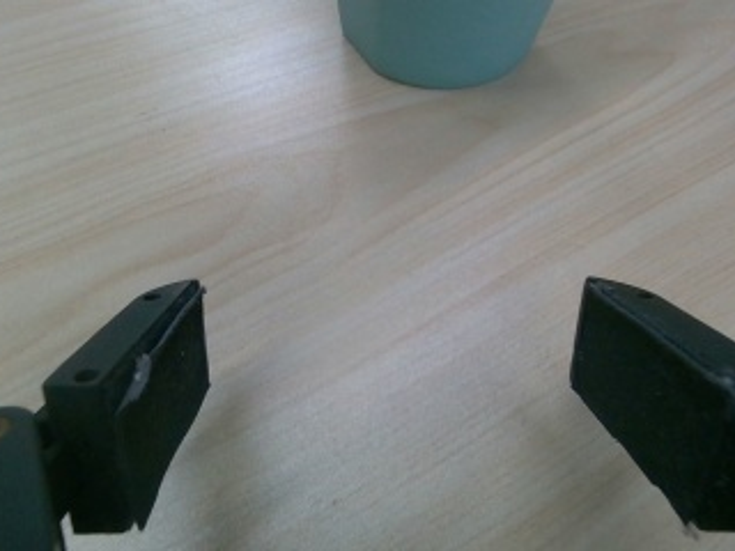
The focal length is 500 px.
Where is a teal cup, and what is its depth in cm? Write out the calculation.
Position in the image: (435, 42)
Edge pixels: (352, 44), (531, 44)
Size in the image = 531 - 352 = 179 px
True size ≈ 6.1 cm
Depth = focal length · true size / size in the image = 500 · 6.1 / 179 = 17.0 cm
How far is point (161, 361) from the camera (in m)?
0.076
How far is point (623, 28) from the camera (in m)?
0.193
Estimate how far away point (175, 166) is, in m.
0.152
